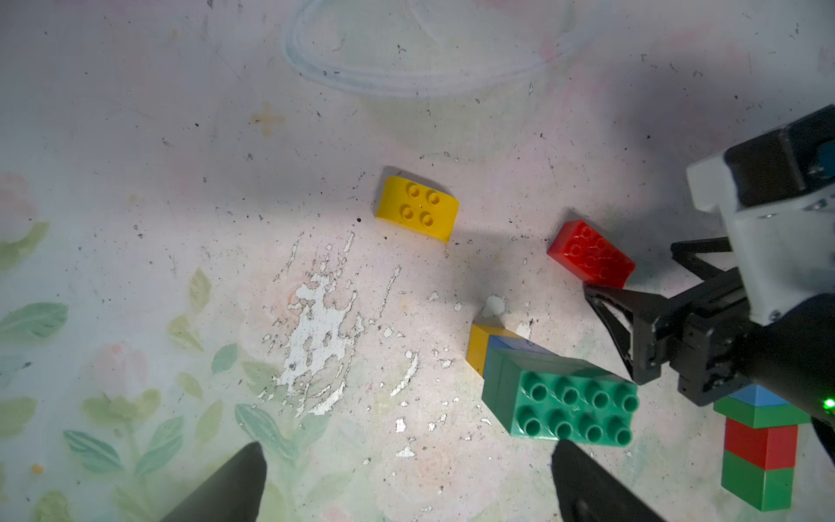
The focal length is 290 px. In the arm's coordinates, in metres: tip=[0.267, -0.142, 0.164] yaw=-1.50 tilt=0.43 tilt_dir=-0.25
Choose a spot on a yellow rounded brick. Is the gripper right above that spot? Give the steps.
Yellow rounded brick: at (418, 209)
Going straight down, the gripper lands at: (382, 331)
Error right in the picture ~ 0.028 m
Error up in the picture ~ 0.092 m
Picture right, in the arm's axes = (cos(yaw), sin(yaw)) = (cos(-1.50), sin(-1.50)) = (0.071, -0.997)
Picture up, in the arm's axes = (-sin(yaw), cos(yaw)) = (0.997, 0.071)
Move = error right * picture right + error up * picture up = 0.028 * (0.071, -0.997) + 0.092 * (0.997, 0.071) = (0.094, -0.021) m
New position = tip + move = (0.267, -0.142) + (0.094, -0.021) = (0.361, -0.163) m
Length of the move = sqrt(0.094**2 + (-0.021)**2) = 0.096 m
Lined up (within 0.02 m)? 0.096 >= 0.02, so no
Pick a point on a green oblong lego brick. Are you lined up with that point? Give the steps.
Green oblong lego brick: at (568, 398)
Going straight down, the gripper lands at: (382, 331)
Error right in the picture ~ 0.083 m
Error up in the picture ~ -0.006 m
Picture right, in the arm's axes = (cos(yaw), sin(yaw)) = (cos(-1.50), sin(-1.50)) = (0.071, -0.997)
Picture up, in the arm's axes = (-sin(yaw), cos(yaw)) = (0.997, 0.071)
Move = error right * picture right + error up * picture up = 0.083 * (0.071, -0.997) + (-0.006) * (0.997, 0.071) = (0.000, -0.083) m
New position = tip + move = (0.267, -0.142) + (0.000, -0.083) = (0.267, -0.225) m
Length of the move = sqrt(0.000**2 + (-0.083)**2) = 0.083 m
Lined up (within 0.02 m)? 0.083 >= 0.02, so no
